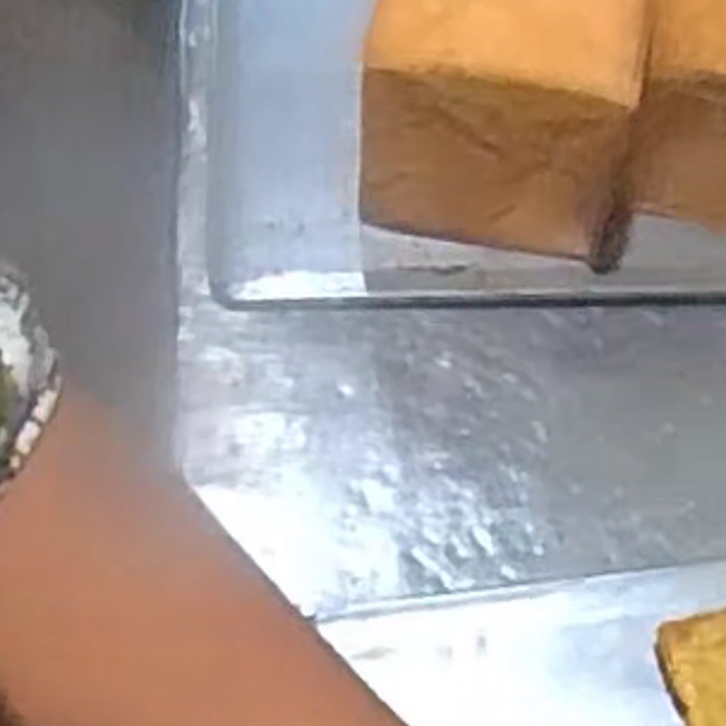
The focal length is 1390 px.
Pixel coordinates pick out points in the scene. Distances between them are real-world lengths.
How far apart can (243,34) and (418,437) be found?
197 millimetres

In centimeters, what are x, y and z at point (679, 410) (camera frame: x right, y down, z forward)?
(11.7, 1.8, 51.5)

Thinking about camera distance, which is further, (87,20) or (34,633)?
(87,20)

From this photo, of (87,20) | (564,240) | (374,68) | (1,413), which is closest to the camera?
(1,413)

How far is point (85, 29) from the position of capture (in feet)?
6.390

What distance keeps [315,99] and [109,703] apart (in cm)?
28.3

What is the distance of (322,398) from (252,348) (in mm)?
33

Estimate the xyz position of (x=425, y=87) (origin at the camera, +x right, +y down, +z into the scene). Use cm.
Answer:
(2.1, -9.4, 47.0)

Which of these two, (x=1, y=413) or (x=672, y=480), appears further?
(x=672, y=480)

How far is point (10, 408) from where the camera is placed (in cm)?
34.6

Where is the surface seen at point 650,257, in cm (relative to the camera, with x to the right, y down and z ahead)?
(11.2, -4.1, 53.6)

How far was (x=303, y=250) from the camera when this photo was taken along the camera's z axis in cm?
53.0

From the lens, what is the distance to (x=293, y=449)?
50.5 centimetres

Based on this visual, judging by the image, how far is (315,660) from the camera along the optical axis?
14.60 inches

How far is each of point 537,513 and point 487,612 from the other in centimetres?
4.5

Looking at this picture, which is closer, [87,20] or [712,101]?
[712,101]

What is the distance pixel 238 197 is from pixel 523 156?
0.118 metres

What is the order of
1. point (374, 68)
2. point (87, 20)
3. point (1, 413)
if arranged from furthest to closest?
point (87, 20)
point (374, 68)
point (1, 413)

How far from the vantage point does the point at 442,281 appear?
531 mm

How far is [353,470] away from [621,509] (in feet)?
0.317

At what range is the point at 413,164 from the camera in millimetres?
504

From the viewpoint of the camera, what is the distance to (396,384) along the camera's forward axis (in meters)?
0.518

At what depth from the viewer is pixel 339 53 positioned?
0.569 metres
